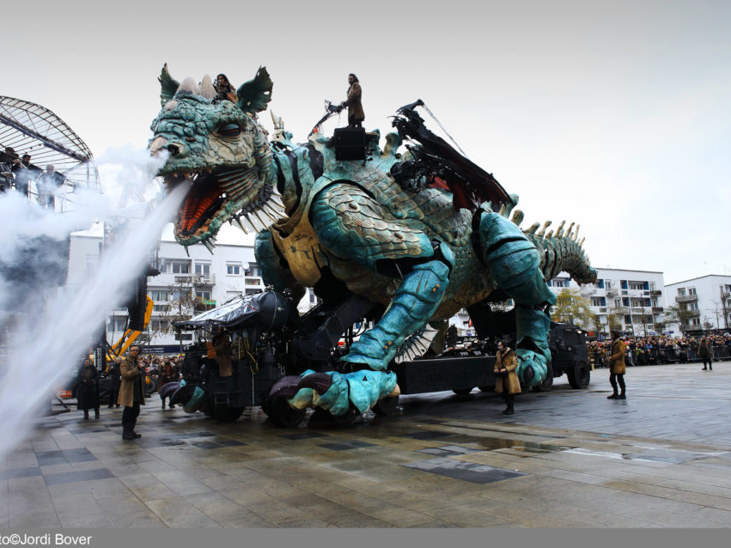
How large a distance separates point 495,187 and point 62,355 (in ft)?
23.0

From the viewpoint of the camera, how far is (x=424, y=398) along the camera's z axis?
13416 mm

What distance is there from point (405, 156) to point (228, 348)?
4.52 meters

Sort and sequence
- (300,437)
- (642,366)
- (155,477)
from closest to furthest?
1. (155,477)
2. (300,437)
3. (642,366)

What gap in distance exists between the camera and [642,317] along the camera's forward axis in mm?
67080

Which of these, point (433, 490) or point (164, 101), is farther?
point (164, 101)

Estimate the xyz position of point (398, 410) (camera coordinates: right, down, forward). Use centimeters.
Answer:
(63, 264, 1059)

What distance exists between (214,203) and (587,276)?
10099mm

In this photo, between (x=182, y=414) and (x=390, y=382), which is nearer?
(x=390, y=382)

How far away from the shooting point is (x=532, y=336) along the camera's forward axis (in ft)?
35.4

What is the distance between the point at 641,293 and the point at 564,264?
66.6m

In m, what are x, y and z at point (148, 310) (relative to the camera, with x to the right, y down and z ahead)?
(-6.06, 1.02, 15.01)

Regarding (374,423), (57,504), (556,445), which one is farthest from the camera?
(374,423)

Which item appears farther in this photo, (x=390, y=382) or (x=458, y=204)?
(x=458, y=204)

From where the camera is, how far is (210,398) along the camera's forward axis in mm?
9525

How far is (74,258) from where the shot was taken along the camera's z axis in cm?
2331

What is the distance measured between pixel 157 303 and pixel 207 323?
36.7 metres

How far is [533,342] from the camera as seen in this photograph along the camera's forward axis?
35.4ft

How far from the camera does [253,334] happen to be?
8.70 metres

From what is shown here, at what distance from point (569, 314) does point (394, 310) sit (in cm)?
4799

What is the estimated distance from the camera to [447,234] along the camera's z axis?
31.9ft

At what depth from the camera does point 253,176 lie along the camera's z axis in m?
7.95

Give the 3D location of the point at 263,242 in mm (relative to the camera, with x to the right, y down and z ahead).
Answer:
(-1867, -573, 9879)
